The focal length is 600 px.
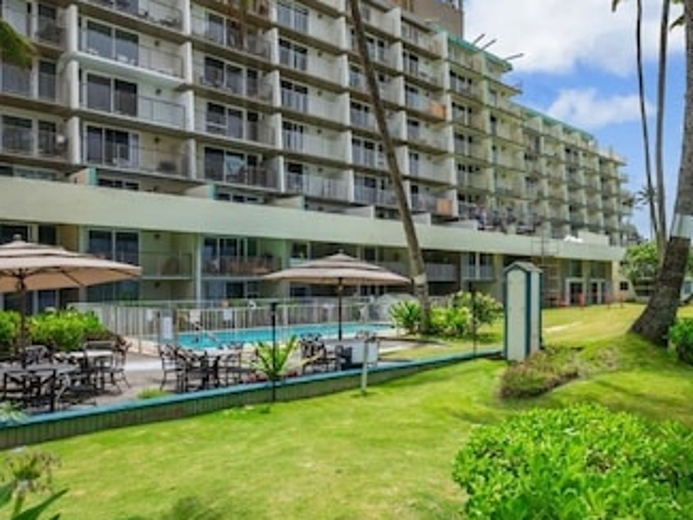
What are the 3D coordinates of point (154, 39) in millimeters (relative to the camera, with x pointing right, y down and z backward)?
(-8983, -10812, -32793)

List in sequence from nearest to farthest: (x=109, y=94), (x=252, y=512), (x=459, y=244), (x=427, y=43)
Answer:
(x=252, y=512) → (x=109, y=94) → (x=459, y=244) → (x=427, y=43)

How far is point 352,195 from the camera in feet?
126

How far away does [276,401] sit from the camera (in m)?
11.1

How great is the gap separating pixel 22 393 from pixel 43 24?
2341cm

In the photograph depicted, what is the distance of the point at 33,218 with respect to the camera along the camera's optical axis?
2194cm

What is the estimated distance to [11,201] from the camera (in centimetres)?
2156

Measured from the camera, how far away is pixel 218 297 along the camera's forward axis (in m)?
29.6

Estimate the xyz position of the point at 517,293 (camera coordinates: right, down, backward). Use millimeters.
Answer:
(3575, 697, -11885)

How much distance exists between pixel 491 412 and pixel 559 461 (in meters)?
5.76

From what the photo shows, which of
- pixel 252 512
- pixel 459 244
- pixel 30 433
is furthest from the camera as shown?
pixel 459 244

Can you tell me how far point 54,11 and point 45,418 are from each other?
25.7 m

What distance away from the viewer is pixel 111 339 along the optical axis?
56.7ft

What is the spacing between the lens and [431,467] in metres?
6.00

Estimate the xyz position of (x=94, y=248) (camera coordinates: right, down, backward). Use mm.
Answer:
(-9351, -345, -25761)

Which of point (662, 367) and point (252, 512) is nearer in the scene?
point (252, 512)

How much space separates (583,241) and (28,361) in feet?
136

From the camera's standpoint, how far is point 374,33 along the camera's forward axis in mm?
43696

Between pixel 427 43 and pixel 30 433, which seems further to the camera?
pixel 427 43

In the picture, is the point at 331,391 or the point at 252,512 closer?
the point at 252,512

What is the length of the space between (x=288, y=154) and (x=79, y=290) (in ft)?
49.7

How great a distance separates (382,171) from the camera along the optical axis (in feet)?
135

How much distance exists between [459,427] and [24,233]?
20.9 m
